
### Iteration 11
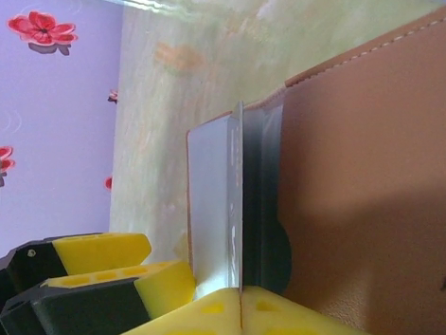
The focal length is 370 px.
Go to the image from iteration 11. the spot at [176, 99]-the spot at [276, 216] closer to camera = spot at [276, 216]
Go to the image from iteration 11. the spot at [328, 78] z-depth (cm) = 9.7

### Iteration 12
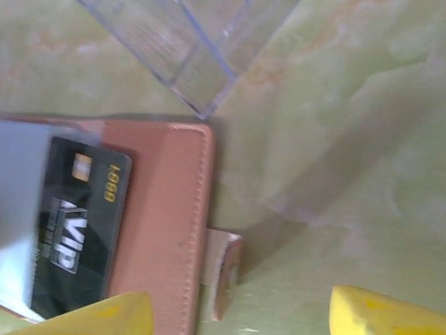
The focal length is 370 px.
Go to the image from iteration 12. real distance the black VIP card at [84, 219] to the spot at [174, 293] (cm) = 5.6
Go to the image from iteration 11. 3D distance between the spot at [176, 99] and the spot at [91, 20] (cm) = 59.8
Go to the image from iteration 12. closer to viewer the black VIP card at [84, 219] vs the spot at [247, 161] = spot at [247, 161]
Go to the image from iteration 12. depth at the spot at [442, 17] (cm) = 11.9
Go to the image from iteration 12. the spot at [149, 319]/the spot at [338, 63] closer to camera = spot at [149, 319]
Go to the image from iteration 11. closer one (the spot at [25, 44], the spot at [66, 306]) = spot at [66, 306]
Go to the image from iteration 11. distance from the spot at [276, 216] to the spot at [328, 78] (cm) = 4.2
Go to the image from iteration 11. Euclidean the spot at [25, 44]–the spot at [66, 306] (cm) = 70.7
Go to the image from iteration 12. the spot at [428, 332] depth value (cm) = 7.0
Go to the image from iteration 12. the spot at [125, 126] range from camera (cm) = 17.8
